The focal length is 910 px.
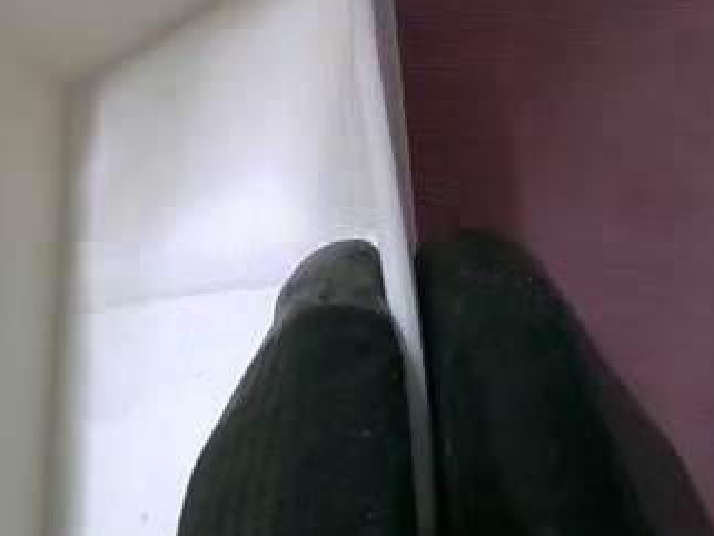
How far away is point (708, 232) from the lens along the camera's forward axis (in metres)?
0.137

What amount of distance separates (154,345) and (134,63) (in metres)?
0.052

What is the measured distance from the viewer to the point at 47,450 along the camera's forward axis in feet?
0.459

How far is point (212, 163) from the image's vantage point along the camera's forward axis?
0.148 meters

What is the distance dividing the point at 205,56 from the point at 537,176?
6.0cm

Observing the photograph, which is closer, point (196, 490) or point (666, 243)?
point (196, 490)

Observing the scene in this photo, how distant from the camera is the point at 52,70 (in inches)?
6.15

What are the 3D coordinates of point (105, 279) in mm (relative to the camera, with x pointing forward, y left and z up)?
(147, 41, -2)

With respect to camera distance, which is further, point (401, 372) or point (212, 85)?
point (212, 85)

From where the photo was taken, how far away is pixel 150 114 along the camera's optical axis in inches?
6.07

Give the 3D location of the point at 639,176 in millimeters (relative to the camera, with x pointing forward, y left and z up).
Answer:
(141, -44, 14)

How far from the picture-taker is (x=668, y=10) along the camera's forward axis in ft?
0.489

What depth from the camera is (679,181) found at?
14.0 centimetres

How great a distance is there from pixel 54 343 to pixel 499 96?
82 mm

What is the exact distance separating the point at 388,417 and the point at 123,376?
83mm

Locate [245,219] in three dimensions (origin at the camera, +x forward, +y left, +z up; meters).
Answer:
(0.142, 0.017, 0.008)

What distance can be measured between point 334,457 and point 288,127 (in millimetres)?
89

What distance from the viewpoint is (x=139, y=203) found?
5.90 inches

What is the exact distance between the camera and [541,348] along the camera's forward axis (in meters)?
0.067

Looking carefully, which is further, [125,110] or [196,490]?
[125,110]

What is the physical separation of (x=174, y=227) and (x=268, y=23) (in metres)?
0.038
